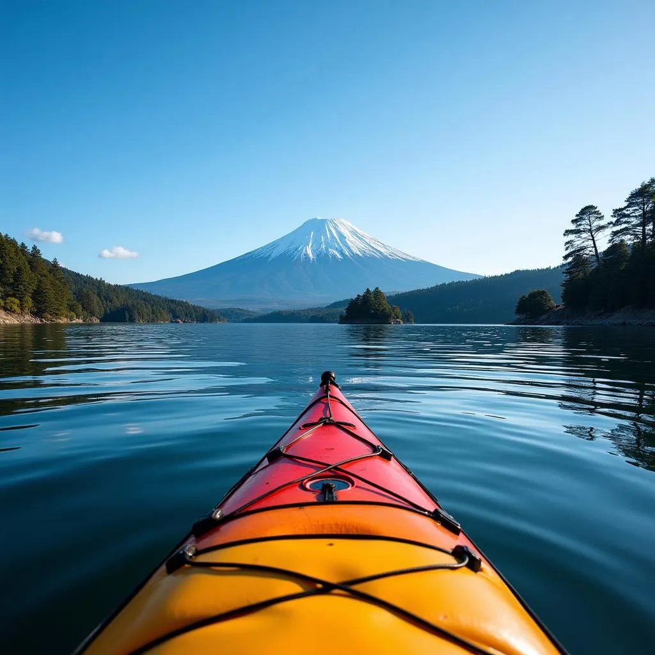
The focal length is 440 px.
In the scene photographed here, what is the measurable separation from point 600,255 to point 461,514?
3201 inches

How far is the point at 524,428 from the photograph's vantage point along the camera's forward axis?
26.7 feet

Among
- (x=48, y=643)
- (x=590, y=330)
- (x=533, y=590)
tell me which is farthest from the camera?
(x=590, y=330)

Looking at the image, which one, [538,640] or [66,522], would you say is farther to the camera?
[66,522]

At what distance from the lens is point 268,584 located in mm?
1942

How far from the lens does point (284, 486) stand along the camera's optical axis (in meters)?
3.04

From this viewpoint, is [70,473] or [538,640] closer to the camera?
[538,640]

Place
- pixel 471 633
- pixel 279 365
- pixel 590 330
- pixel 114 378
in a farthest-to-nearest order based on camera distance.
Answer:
pixel 590 330, pixel 279 365, pixel 114 378, pixel 471 633

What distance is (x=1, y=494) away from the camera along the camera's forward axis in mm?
5051

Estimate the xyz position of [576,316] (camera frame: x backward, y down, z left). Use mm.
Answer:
(-69062, -1773, -39363)

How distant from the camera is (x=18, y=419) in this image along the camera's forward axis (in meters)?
8.55

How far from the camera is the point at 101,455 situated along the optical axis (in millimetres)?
6555

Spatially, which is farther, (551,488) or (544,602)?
(551,488)

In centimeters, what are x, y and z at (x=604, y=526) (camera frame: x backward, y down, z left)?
(-436, 199, -277)

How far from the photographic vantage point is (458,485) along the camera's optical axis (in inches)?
212

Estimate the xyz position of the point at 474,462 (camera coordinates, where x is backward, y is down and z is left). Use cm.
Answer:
(-619, 192, -209)

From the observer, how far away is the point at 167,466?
6043 mm

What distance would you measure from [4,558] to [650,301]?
66783 mm

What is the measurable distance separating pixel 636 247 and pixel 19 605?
75.9 meters

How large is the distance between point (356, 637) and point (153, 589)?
3.49 ft

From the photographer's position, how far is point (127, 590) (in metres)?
3.25

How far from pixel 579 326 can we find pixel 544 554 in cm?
6774

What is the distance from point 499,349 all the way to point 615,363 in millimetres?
9810
